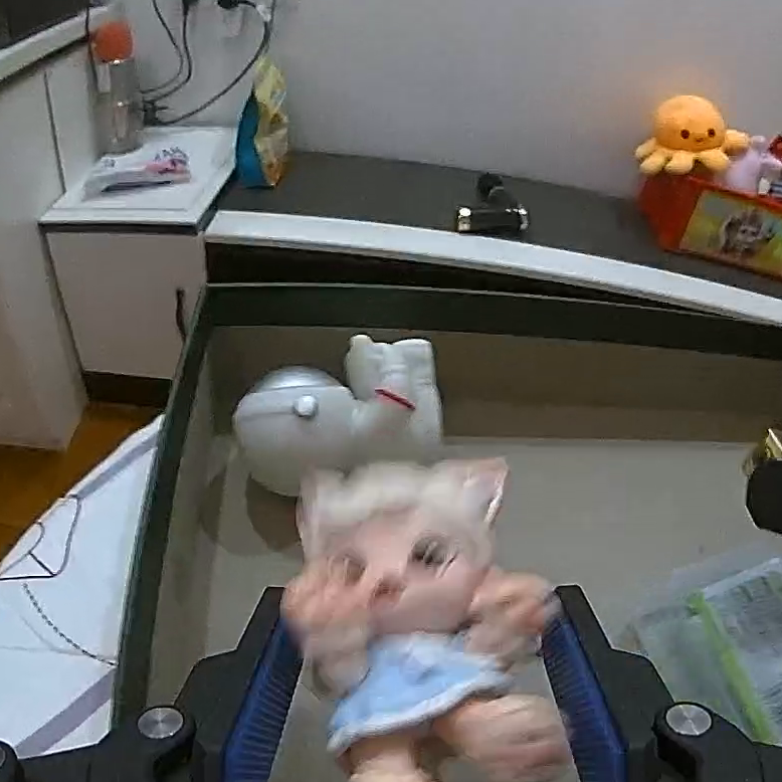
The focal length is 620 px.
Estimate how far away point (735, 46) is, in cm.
90.8
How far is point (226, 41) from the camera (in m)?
0.951
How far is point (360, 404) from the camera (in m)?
0.199
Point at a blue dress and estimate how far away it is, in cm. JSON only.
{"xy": [417, 677], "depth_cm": 9.4}
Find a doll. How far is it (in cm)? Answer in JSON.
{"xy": [406, 618], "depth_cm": 10.0}
